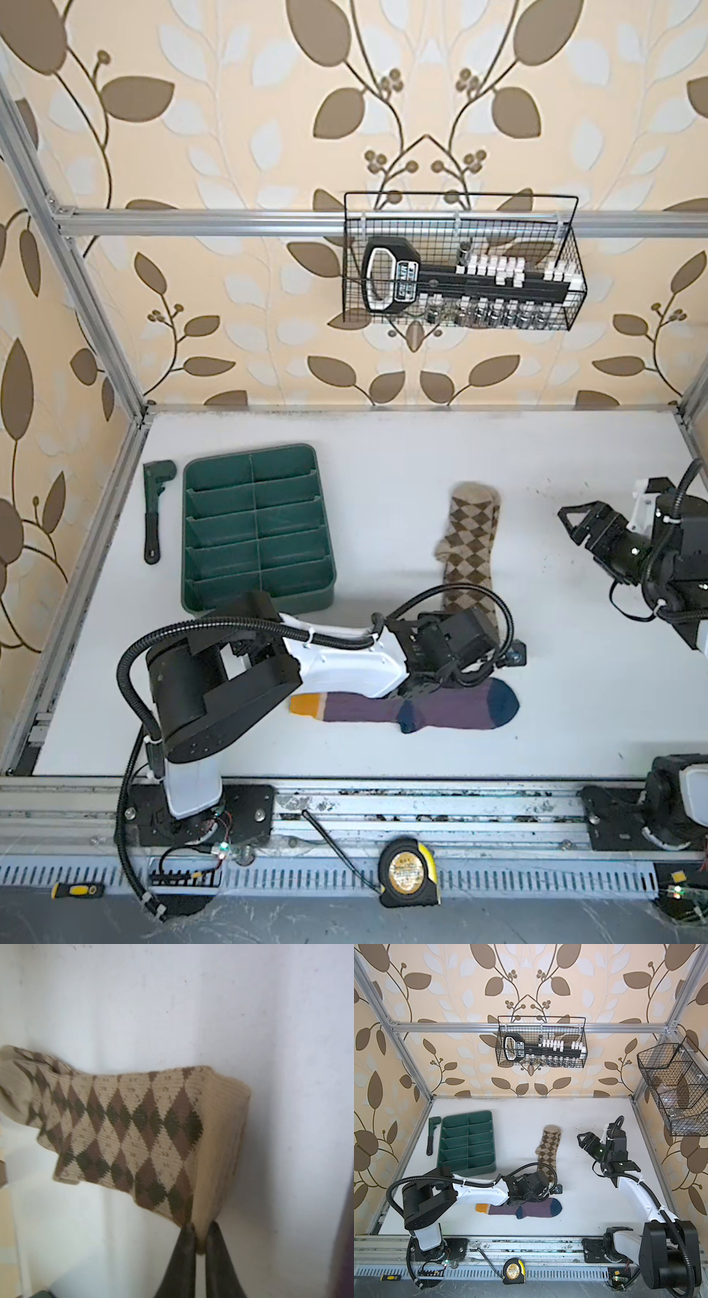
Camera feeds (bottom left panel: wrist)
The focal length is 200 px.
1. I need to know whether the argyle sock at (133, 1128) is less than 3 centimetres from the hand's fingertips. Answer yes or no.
No
